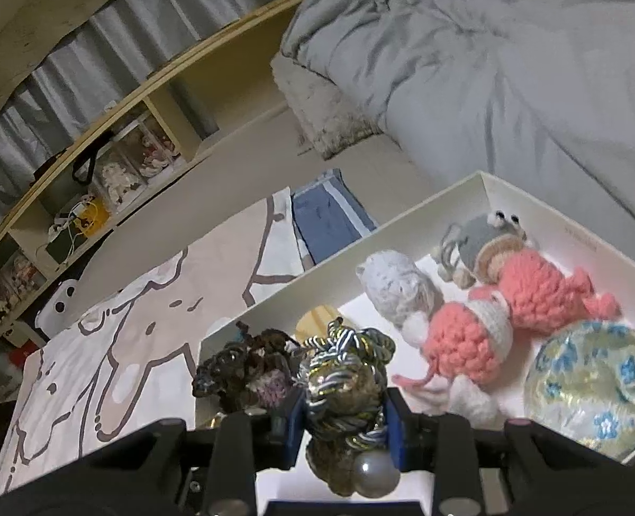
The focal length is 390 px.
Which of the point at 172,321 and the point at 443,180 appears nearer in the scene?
the point at 443,180

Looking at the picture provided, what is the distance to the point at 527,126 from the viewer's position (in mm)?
296

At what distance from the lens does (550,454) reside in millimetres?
68

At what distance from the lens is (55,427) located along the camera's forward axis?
481 millimetres

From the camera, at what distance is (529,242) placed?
0.297 m

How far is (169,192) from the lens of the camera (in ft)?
3.532

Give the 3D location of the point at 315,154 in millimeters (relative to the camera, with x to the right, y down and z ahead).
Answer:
(-6, -208, 776)

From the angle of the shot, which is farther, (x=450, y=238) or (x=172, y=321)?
(x=172, y=321)

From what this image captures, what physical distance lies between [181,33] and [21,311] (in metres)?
1.217

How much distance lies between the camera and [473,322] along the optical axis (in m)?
0.214

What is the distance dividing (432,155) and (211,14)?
113.9 cm

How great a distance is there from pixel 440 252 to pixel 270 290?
0.643 feet

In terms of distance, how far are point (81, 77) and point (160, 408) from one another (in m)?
1.338

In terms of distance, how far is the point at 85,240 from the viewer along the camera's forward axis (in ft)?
4.016

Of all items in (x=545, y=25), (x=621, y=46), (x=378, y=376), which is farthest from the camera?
(x=545, y=25)

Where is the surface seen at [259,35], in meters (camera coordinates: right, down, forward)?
(-0.205, -0.744, 1.159)

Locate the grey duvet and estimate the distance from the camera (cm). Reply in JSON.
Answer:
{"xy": [578, 64], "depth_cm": 24.0}

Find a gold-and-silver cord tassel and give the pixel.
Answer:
(345,387)

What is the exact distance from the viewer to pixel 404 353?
0.288 metres
